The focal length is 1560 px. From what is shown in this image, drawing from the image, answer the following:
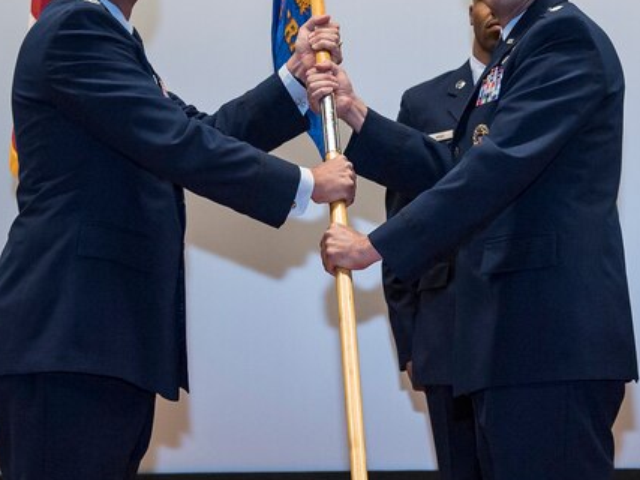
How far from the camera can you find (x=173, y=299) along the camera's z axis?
10.3ft

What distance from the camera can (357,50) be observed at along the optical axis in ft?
17.1

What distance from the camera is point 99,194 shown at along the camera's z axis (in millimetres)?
3093

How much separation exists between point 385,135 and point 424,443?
1644 millimetres

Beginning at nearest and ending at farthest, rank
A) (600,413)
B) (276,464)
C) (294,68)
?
(600,413) < (294,68) < (276,464)

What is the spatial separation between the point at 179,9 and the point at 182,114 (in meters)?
2.22

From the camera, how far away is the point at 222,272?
17.0 ft

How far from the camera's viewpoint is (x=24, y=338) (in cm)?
296

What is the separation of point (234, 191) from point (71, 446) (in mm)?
588

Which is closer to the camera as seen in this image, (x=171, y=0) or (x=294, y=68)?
(x=294, y=68)

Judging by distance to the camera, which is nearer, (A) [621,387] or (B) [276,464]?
(A) [621,387]

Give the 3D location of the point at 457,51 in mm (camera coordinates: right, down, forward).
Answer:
(454, -618, 5146)

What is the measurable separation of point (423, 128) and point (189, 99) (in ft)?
3.98

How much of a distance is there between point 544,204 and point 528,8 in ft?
1.45

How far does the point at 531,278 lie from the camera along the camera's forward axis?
297cm

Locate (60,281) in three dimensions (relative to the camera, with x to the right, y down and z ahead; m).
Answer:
(-0.49, 0.08, 2.99)

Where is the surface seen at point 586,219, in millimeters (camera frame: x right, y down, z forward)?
(517, -40, 3005)

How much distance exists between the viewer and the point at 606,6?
16.8ft

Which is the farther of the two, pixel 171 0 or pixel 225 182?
pixel 171 0

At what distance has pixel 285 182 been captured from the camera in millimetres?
3143

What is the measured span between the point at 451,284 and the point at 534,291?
1.03 meters

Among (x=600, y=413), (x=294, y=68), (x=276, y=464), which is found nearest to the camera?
(x=600, y=413)

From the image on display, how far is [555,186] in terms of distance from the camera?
303cm
